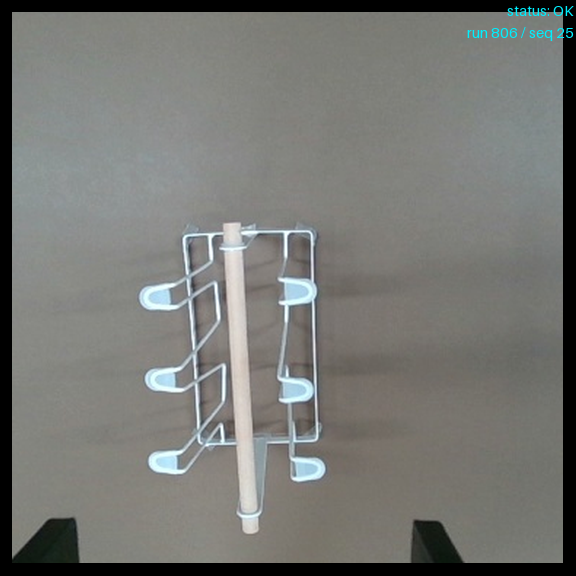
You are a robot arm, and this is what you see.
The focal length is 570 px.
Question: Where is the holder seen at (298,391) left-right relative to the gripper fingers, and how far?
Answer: 0.9in to the right

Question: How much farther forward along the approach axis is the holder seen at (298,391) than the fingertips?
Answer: 11.4in

